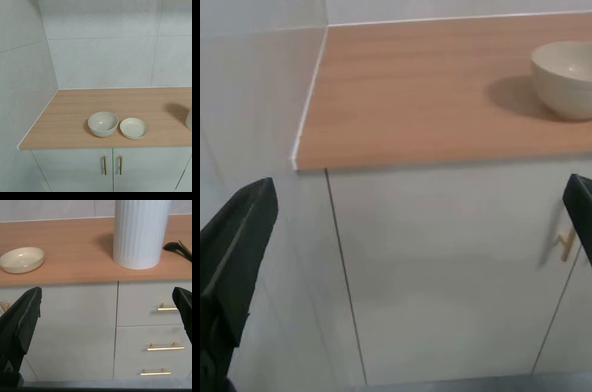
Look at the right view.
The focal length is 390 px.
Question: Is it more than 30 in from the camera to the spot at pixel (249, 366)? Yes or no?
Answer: No.

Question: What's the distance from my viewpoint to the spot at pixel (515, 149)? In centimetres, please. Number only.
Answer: 48.0

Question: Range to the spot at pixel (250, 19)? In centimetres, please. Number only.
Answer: 36.2

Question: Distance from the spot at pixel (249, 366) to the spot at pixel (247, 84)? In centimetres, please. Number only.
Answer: 23.2

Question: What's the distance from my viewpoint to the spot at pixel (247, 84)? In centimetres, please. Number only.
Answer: 33.5

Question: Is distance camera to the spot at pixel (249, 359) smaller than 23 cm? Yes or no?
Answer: No.

